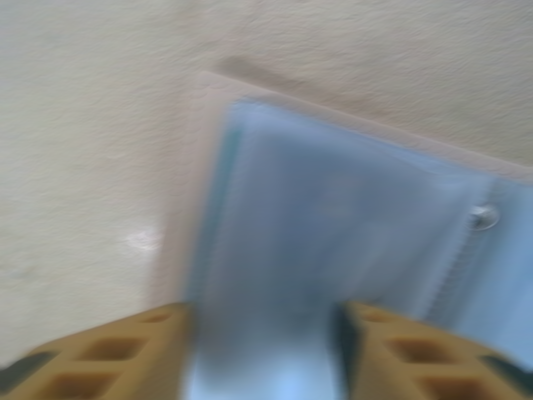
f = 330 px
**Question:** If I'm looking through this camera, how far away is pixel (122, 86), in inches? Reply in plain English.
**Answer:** The camera's distance to pixel (122, 86) comes out to 3.8in.

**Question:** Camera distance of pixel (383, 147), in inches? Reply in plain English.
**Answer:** The depth of pixel (383, 147) is 3.2in.

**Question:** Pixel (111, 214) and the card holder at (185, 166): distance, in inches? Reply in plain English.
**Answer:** The distance of pixel (111, 214) from the card holder at (185, 166) is about 1.2in.

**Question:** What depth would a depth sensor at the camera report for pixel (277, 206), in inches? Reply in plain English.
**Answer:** The camera's distance to pixel (277, 206) comes out to 3.4in.

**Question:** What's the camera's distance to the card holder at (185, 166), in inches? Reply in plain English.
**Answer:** From the viewpoint of this photo, the card holder at (185, 166) is 3.8in away.

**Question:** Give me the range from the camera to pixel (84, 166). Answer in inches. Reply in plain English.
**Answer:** The camera sees pixel (84, 166) at a depth of 4.1in.

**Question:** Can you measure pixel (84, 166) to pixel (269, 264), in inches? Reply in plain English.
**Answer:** The real-world distance between pixel (84, 166) and pixel (269, 264) is approximately 2.6in.

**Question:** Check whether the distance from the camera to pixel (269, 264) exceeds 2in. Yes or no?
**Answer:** Yes

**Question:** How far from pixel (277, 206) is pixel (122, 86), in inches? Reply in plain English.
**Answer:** From pixel (122, 86) to pixel (277, 206) it is 2.3in.

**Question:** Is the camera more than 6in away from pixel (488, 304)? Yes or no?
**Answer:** No

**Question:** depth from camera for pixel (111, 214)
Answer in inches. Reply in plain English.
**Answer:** Seen from the camera, pixel (111, 214) lies at a depth of 4.2in.

